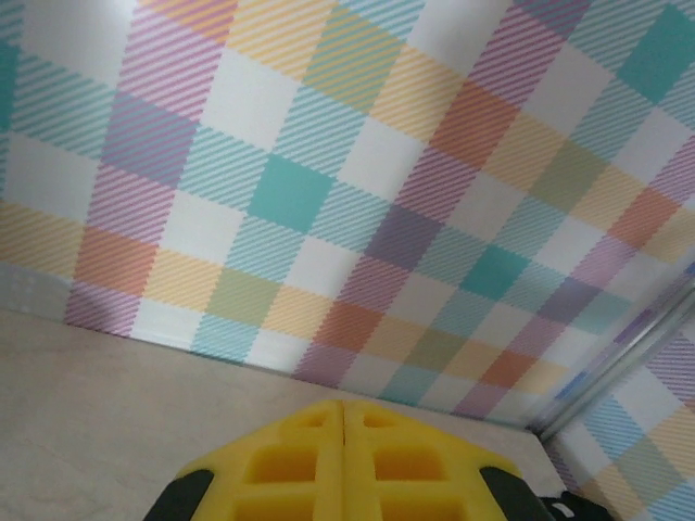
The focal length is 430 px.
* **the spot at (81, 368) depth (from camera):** 21.4 inches
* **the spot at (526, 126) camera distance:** 21.4 inches
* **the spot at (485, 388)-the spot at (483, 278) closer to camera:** the spot at (483, 278)
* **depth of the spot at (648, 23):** 19.4 inches
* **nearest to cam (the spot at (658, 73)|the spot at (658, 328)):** the spot at (658, 73)
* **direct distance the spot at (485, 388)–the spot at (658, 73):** 22.9 inches
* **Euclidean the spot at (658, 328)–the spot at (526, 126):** 20.6 inches
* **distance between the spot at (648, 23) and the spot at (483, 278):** 14.9 inches
